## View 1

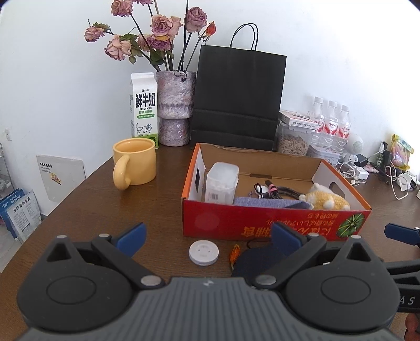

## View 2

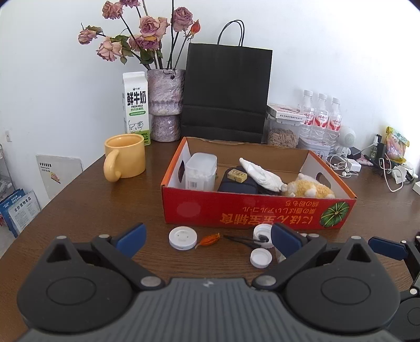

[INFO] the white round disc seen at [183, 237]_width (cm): 4.1
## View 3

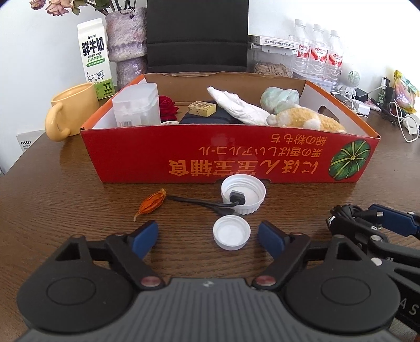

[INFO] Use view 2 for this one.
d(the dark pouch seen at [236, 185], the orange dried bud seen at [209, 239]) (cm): 12.1
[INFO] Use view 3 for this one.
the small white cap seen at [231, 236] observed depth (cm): 14.9
